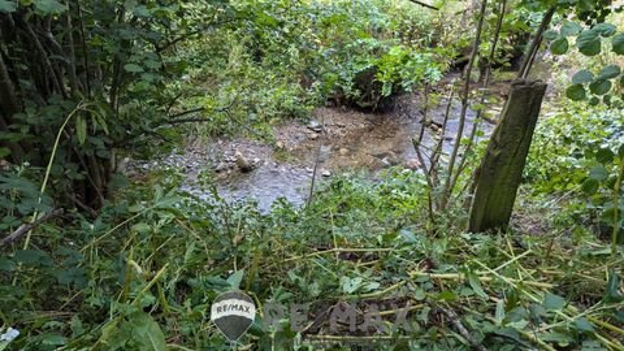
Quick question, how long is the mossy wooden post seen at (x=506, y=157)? Approximately 0.95 m
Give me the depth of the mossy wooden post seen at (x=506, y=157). Approximately 3.70 m
